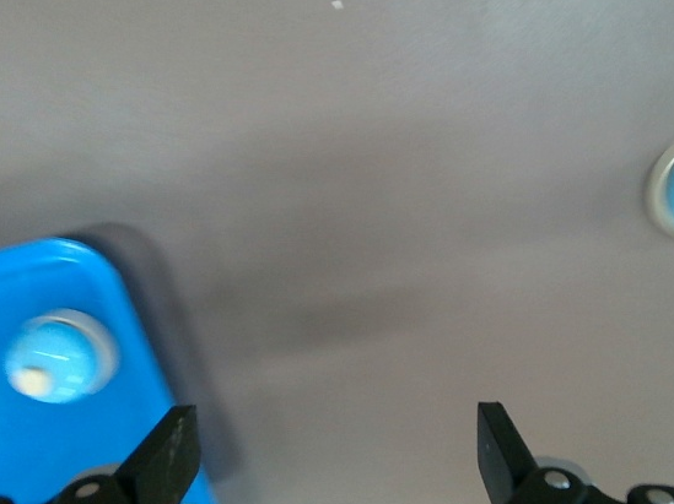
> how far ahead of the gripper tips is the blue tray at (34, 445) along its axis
20.0cm
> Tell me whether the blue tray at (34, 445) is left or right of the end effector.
left
